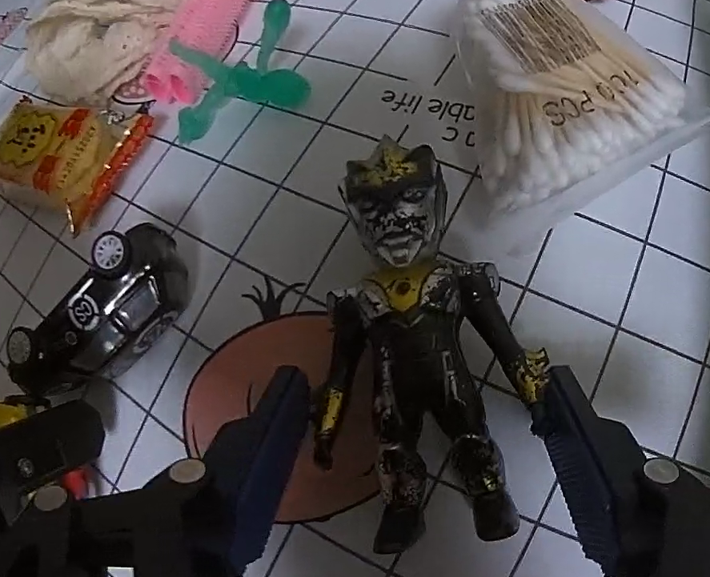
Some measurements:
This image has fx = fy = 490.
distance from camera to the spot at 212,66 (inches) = 7
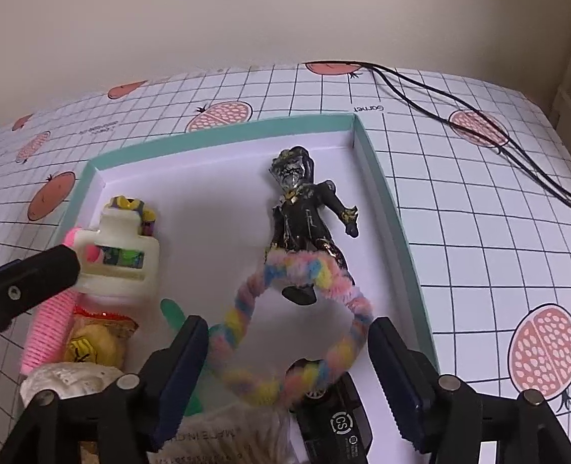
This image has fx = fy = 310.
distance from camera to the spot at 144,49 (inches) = 15
